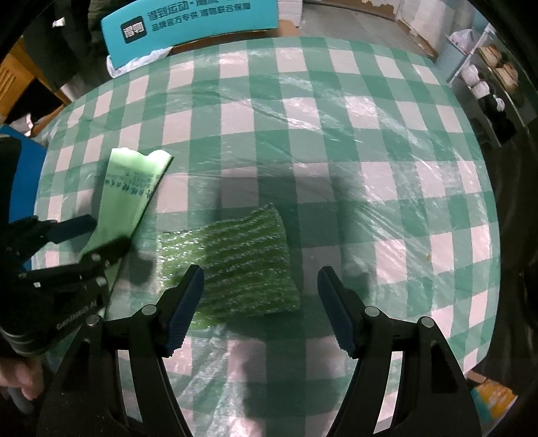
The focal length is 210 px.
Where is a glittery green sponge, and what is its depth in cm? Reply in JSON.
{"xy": [235, 266], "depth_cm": 15.1}
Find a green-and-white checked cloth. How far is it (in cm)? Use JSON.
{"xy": [336, 134], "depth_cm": 16.5}
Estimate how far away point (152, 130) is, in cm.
17.9
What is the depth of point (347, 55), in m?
0.165
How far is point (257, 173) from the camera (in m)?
0.167
